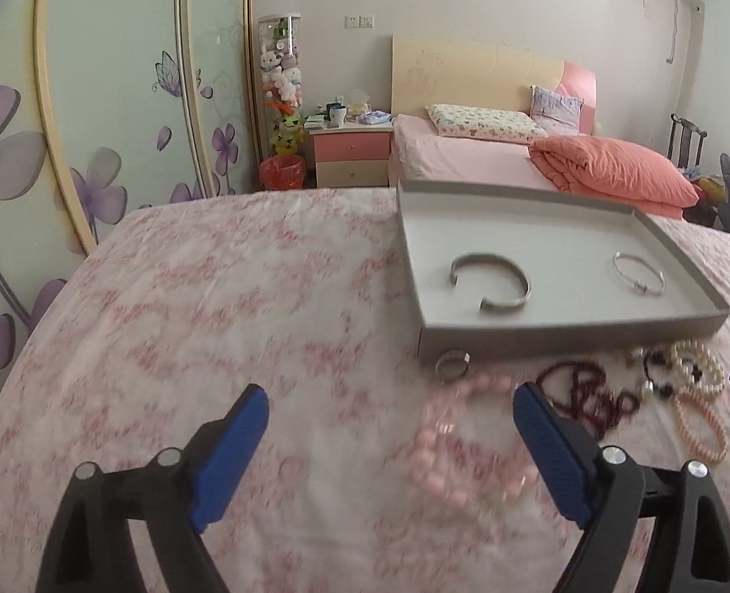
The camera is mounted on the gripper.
Query: What's the range from the camera to the spot at x=177, y=152? Roughly is fine.
Result: The spot at x=177, y=152 sits about 1090 millimeters away.
Query: What's the range from the camera to the spot at x=210, y=64? Roughly is fine.
Result: The spot at x=210, y=64 sits about 1171 millimeters away.
Query: What's the range from the camera to the spot at x=437, y=250? Roughly is fine.
Result: The spot at x=437, y=250 sits about 290 millimeters away.
Query: What's the range from the camera to the spot at x=369, y=446? Roughly is fine.
Result: The spot at x=369, y=446 sits about 163 millimeters away.
Query: What's the range from the camera to the spot at x=347, y=584? Roughly is fine.
Result: The spot at x=347, y=584 sits about 108 millimeters away.
Query: What's the range from the camera to the spot at x=524, y=227? Roughly is fine.
Result: The spot at x=524, y=227 sits about 323 millimeters away.
Query: How much distance separates the camera from the spot at x=157, y=325? Roughly is fine.
Result: Depth: 229 millimeters.
Query: How far do you reckon the spot at x=437, y=250 is from the spot at x=157, y=325? Roughly is fine.
Result: Estimated: 245 millimeters.
